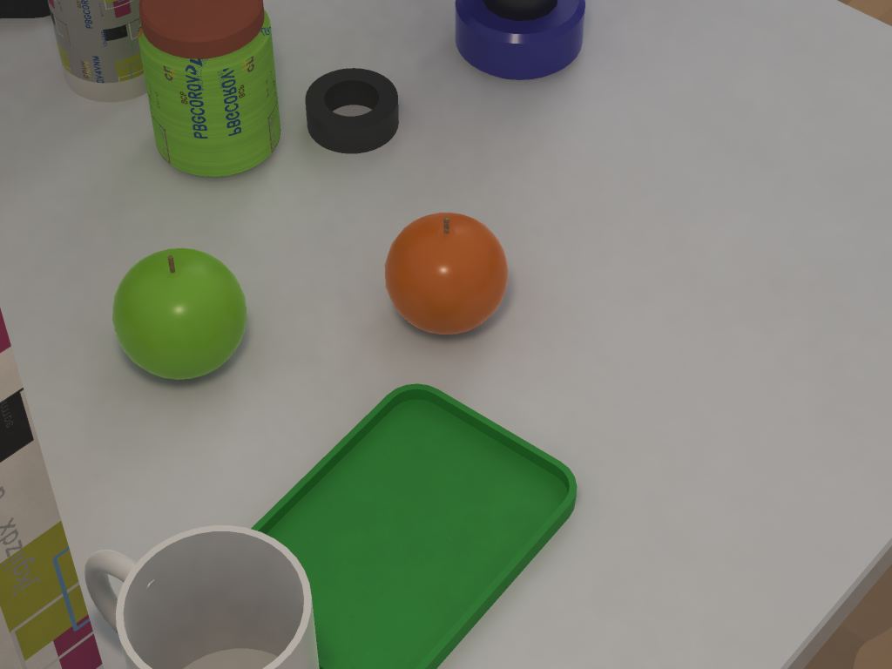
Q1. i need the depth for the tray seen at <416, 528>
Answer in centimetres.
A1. 81.9 centimeters.

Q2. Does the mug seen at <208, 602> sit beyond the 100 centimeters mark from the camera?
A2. No.

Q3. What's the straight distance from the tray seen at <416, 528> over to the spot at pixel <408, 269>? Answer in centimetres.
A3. 13.4 centimeters.

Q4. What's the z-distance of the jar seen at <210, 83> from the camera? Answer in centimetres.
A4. 92.5 centimeters.

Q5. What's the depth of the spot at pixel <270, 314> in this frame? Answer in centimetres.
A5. 91.4 centimeters.

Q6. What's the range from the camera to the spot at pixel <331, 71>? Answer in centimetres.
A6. 101.7 centimeters.

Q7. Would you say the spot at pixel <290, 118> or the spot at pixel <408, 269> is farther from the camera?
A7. The spot at pixel <290, 118>.

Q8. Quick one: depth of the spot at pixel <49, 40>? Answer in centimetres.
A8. 106.6 centimeters.

